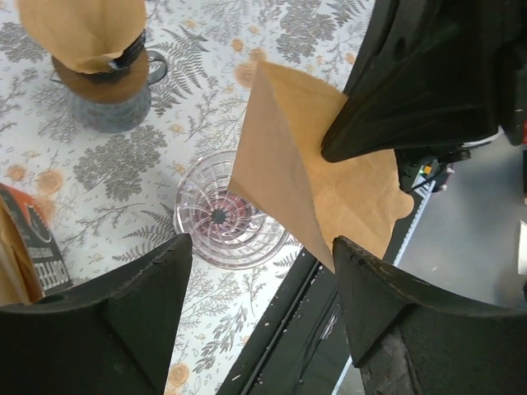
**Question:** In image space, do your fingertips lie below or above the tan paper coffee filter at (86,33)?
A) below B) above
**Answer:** A

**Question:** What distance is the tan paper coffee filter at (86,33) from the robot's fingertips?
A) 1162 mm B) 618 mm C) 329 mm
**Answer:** C

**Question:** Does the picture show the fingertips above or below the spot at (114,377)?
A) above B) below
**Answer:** A

